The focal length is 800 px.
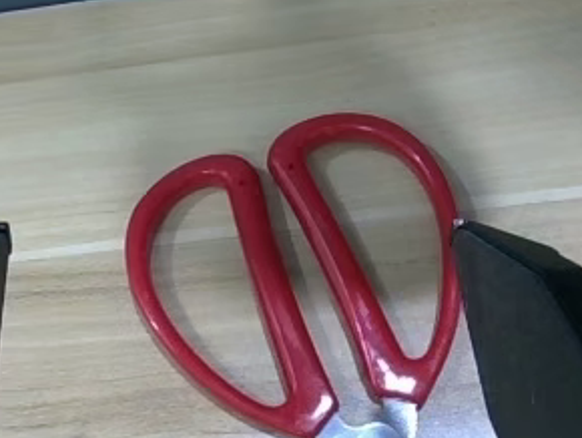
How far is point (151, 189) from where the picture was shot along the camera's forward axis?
0.751 ft

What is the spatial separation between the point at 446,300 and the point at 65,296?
0.353 feet

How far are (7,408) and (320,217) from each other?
0.334 ft

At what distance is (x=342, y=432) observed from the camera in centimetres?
19.8

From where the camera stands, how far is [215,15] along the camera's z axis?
0.26m

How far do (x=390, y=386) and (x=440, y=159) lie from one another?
0.227 ft

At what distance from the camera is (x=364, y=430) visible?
0.20m

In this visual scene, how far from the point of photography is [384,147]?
0.761 feet

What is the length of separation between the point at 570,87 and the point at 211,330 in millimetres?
125

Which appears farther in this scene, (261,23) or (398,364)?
(261,23)

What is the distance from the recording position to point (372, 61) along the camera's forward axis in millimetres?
249

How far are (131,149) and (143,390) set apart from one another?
0.256ft

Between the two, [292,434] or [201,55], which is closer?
[292,434]

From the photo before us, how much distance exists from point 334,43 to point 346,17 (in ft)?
0.03

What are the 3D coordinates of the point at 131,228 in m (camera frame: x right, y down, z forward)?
(-0.046, 0.003, 0.225)

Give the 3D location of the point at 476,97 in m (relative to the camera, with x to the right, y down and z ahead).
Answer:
(0.054, -0.036, 0.239)

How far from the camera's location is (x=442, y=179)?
0.725ft

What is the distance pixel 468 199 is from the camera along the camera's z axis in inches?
8.82

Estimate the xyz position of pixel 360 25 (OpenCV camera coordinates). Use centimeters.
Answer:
(2.1, -6.1, 25.5)

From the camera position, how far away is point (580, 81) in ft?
0.78
